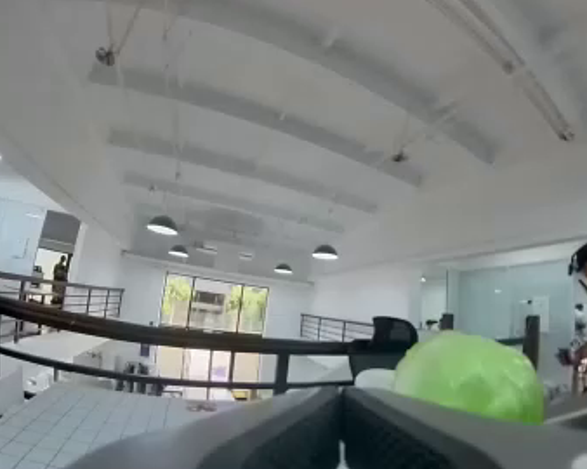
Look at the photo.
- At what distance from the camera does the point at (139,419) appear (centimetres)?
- 66.5 cm.
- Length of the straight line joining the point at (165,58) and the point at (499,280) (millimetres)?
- 6674 mm.
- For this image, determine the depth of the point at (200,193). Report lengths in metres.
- 5.613 m.
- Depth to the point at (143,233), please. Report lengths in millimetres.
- 6604 mm.
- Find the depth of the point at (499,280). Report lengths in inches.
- 173.1 in.
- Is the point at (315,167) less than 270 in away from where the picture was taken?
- Yes.
